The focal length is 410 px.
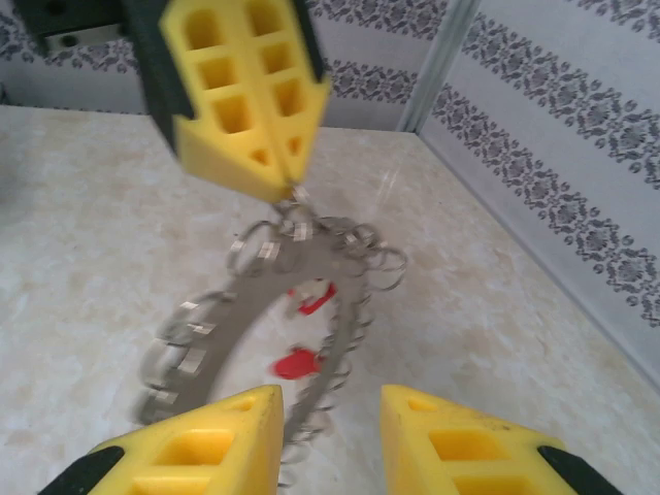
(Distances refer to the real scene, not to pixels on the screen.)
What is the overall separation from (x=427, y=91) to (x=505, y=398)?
64.9 cm

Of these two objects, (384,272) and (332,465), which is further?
(384,272)

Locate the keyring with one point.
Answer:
[196, 330]

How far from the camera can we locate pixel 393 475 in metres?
0.078

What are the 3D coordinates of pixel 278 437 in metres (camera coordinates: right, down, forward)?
(-0.011, 0.040, 0.088)

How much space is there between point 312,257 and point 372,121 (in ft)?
2.582

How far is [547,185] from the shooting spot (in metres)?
0.643

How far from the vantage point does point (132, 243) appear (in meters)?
0.431

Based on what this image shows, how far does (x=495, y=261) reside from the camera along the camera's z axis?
595 mm

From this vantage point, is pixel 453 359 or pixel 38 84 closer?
pixel 453 359

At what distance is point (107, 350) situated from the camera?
0.341 metres

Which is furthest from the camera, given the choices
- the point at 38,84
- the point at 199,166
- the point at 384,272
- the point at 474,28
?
the point at 474,28

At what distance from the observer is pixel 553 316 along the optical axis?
54.0 centimetres

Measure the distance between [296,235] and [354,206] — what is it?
1.552ft

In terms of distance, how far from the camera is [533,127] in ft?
2.159

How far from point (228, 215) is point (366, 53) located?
0.456 m

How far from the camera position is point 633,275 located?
0.541 metres

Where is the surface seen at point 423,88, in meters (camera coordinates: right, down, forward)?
(0.194, -0.342, 0.844)
